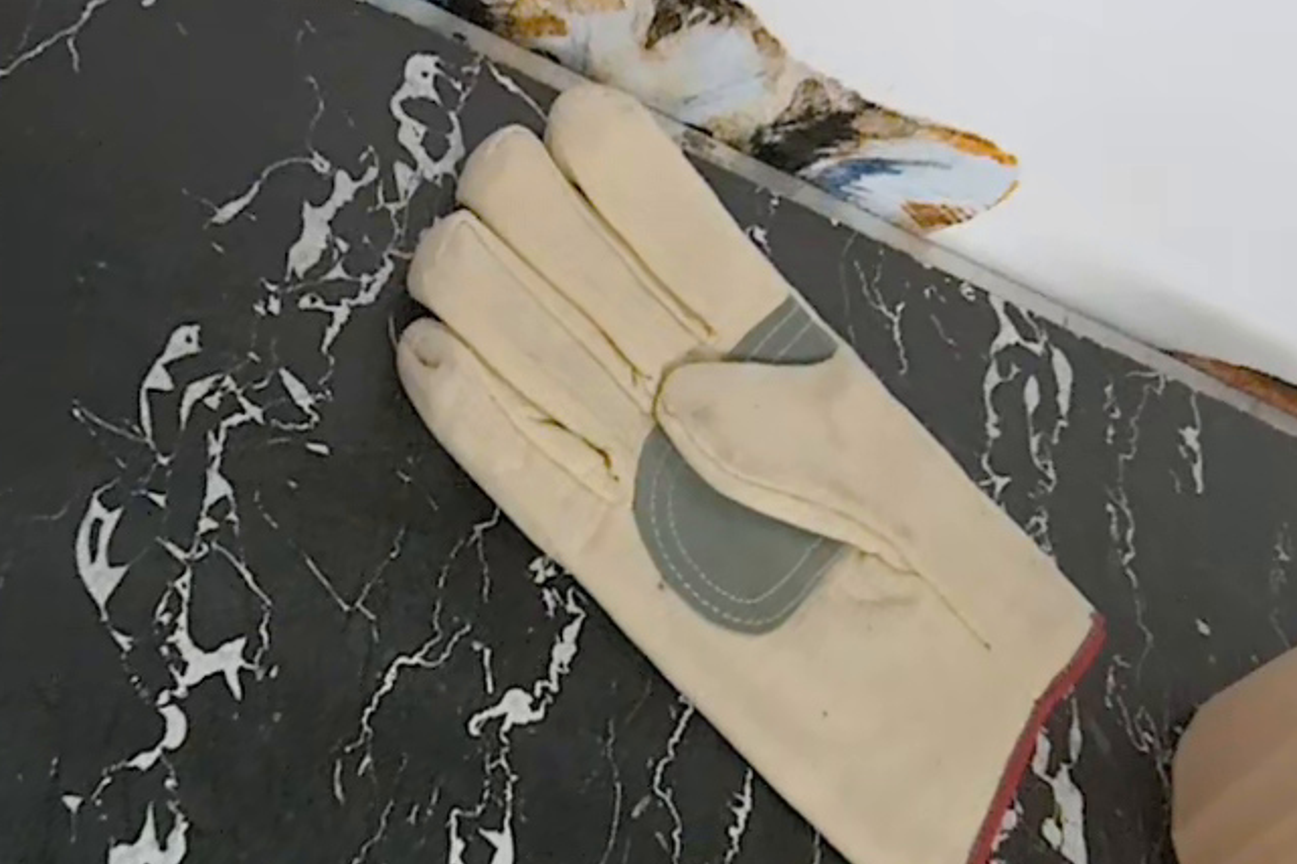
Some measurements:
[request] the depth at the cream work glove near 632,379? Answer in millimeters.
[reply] Approximately 410 millimetres
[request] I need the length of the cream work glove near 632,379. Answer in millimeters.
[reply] Approximately 242 millimetres
